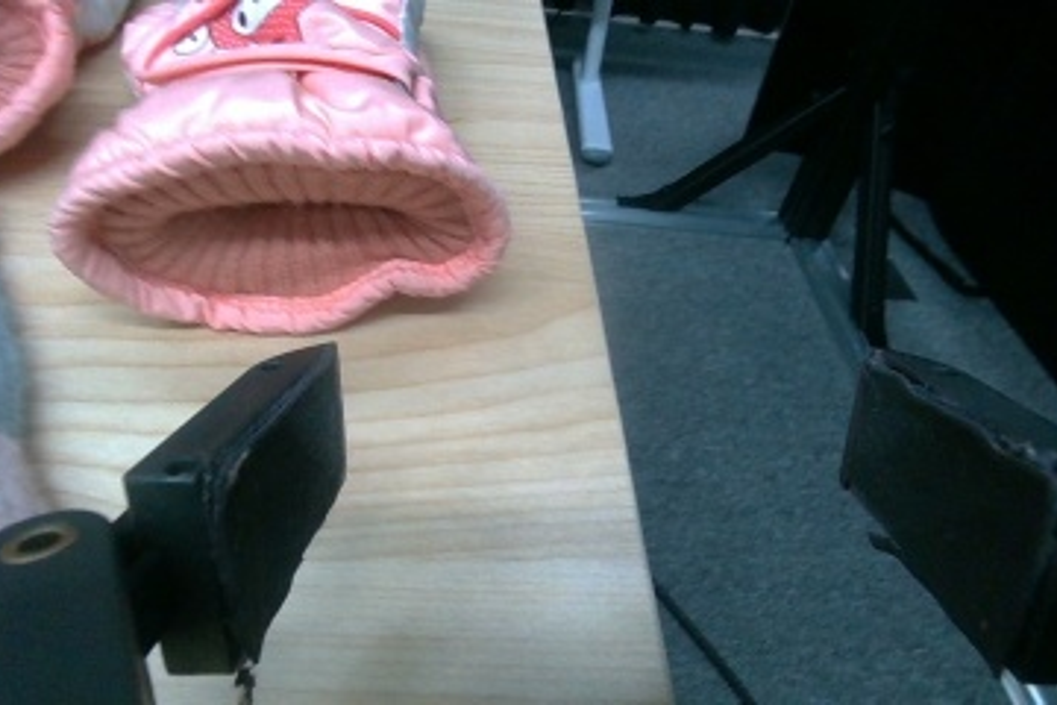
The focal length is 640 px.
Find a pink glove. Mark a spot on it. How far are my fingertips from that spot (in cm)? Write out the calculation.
Where the fingertips would meet: at (580, 389), depth: about 11.2 cm
Pink glove: at (277, 198), depth: about 14.3 cm
Ahead = object depth - fingertip depth = 14.3 - 11.2 = 3.1 cm
Right of the fingertips: about -6.6 cm
Down from the fingertips: about -4.1 cm
Total distance = sqrt(ahead^2 + right^2 + down^2) = sqrt(3.1^2 + (-6.6)^2 + (-4.1)^2) = 8.4 cm
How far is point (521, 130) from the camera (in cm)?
25.2
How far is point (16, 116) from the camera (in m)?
0.18
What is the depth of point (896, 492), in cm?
8.2
